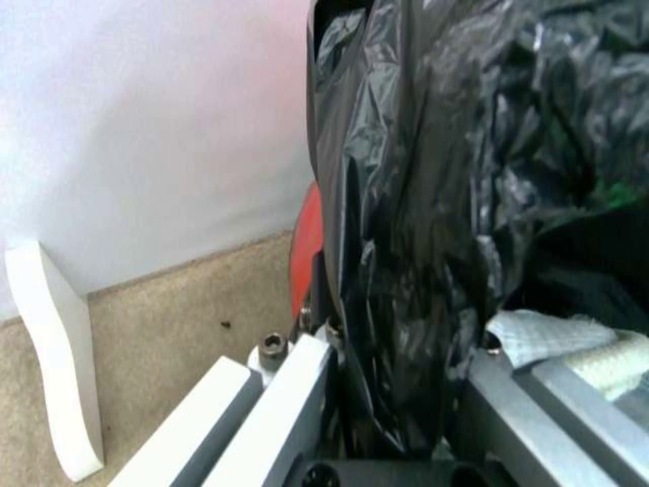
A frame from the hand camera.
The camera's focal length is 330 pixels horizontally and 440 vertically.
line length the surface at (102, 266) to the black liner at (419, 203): 39 centimeters
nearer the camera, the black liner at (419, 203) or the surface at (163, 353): the black liner at (419, 203)
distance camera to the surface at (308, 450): 8 centimeters
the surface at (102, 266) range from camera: 35 centimeters
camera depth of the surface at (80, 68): 21 centimeters
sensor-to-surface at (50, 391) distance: 30 centimeters
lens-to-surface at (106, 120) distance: 24 centimeters
